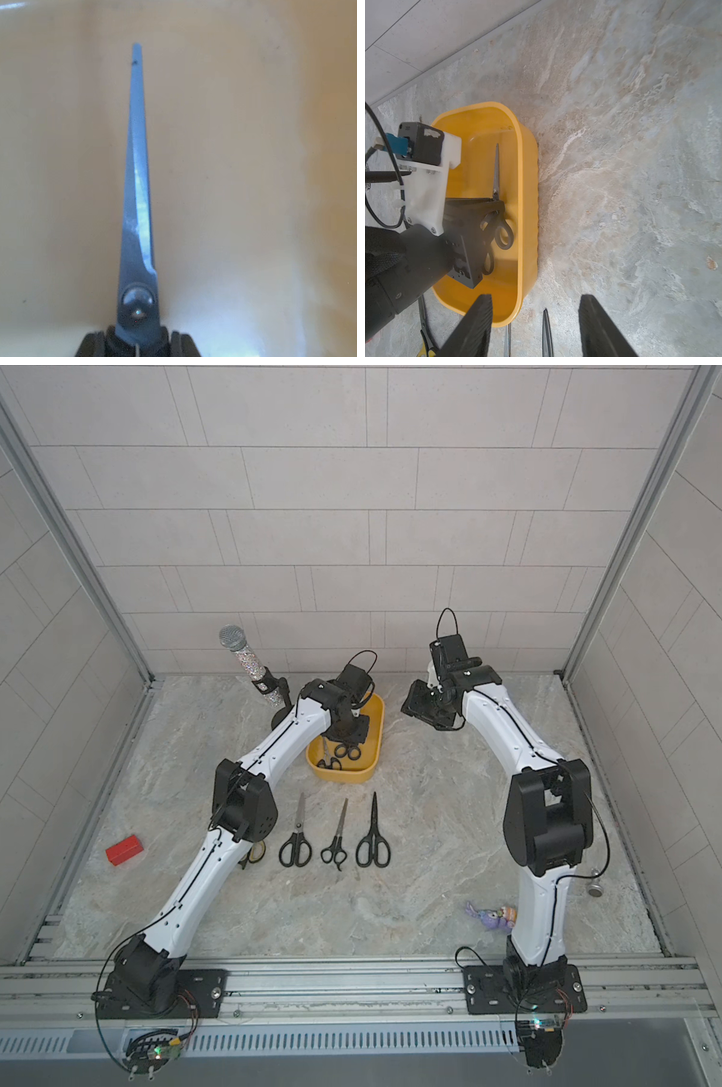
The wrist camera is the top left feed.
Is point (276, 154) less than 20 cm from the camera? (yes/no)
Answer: yes
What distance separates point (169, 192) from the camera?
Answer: 9.7 cm
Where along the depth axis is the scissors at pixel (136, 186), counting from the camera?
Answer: 9.1 cm
